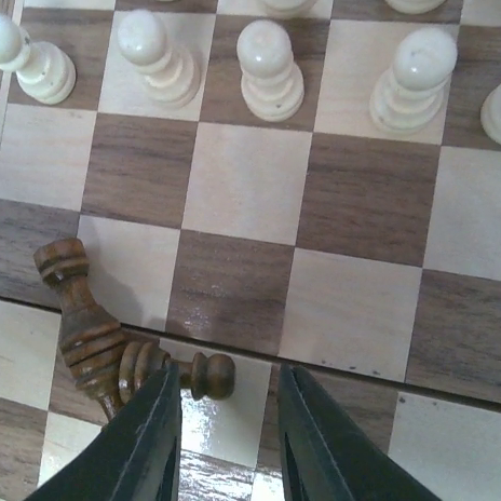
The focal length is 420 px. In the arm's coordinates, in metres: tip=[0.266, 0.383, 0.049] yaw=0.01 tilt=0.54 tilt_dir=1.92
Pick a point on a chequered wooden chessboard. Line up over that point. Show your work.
Chequered wooden chessboard: pixel (313, 239)
Spot straight below the gripper: (234, 382)
Offset right in the picture ≈ 0.019 m
Offset up in the picture ≈ 0.035 m
Picture right, in the arm's axes = (cos(yaw), sin(yaw)) = (cos(0.01), sin(0.01)) = (1.000, 0.010)
Picture up, in the arm's axes = (-sin(yaw), cos(yaw)) = (-0.010, 1.000)
Move = offset right * picture right + offset up * picture up = 0.019 * (1.000, 0.010) + 0.035 * (-0.010, 1.000) = (0.019, 0.035) m
New position = tip + move = (0.266, 0.383) + (0.019, 0.035) = (0.285, 0.418) m
Distance to move = sqrt(0.019^2 + 0.035^2) = 0.040 m
Lined up to begin with (within 0.02 m)? 0.040 >= 0.02, so no
